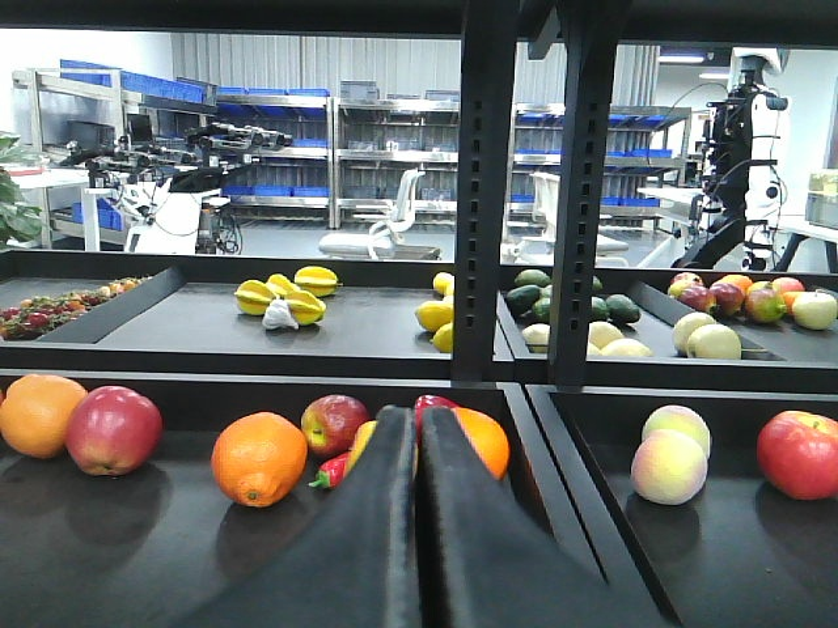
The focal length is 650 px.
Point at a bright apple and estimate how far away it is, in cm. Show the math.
Position in the image: (799, 441)
Opposite edges: (797, 411), (797, 499)
Size in the image = 499 - 411 = 88 px
Actual size ≈ 9.3 cm
Distance from the camera = focal length * actual size / size in the image = 650 * 9.3 / 88 = 68.7 cm
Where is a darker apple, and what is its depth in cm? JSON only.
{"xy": [333, 418], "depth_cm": 73.4}
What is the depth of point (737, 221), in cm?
229.9
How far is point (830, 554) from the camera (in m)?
0.613
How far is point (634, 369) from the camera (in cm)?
90.1
